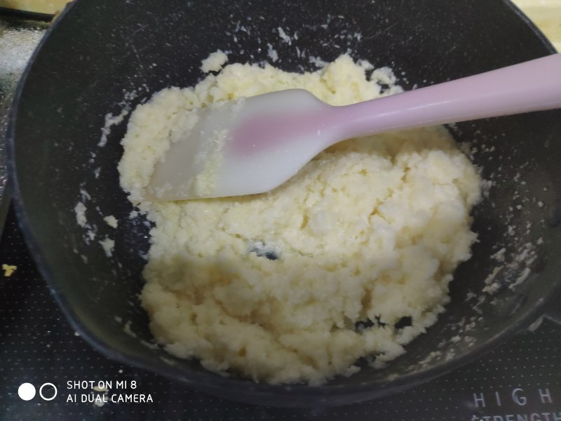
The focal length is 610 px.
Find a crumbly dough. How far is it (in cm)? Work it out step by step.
Location: (304, 238)
Opposite edges: (147, 263), (467, 215)
Apparent span = sqrt((467 - 147)^2 + (263 - 215)^2) = 324 px
True span: about 12.8 cm
Distance = focal length * true span / apparent span = 610 * 12.8 / 324 = 24.1 cm
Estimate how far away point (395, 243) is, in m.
0.24
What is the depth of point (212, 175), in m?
0.24
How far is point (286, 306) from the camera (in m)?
0.23
